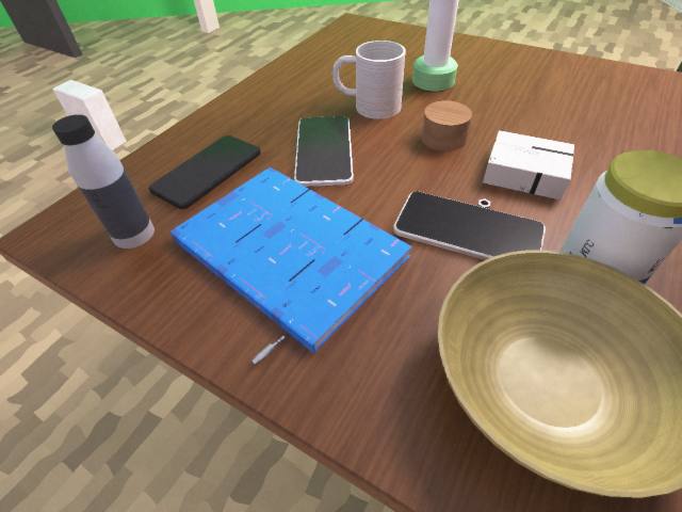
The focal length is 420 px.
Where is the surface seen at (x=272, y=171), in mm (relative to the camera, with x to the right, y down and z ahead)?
(-86, -106, 524)

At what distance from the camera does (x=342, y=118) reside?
2.010 ft

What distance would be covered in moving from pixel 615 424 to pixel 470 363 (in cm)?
11.1

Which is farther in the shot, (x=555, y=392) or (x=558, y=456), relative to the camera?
(x=555, y=392)

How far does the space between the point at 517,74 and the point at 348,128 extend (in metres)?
0.33

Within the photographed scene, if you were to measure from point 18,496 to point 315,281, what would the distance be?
3.248 ft

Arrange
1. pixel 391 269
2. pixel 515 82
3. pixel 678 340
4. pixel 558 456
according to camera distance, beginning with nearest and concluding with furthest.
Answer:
pixel 558 456, pixel 678 340, pixel 391 269, pixel 515 82

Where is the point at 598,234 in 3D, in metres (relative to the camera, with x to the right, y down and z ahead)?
(0.217, -0.018, 0.352)

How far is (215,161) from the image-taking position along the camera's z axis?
55.3cm

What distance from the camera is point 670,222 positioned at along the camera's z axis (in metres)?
0.32

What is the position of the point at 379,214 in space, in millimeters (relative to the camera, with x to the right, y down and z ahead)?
(45, -48, 486)

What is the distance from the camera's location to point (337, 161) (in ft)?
1.78

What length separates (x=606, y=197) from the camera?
1.106 ft

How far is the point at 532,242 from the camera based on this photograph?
437 mm

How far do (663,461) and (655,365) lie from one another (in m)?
0.08

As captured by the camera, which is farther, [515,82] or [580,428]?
[515,82]

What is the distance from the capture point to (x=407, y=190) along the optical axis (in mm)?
513

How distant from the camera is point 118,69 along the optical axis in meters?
2.33

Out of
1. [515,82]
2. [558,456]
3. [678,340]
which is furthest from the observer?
[515,82]

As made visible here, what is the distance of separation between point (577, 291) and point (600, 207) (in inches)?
3.02

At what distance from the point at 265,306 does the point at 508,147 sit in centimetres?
35.1

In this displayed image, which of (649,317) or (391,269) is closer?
(649,317)

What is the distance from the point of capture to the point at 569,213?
18.74 inches
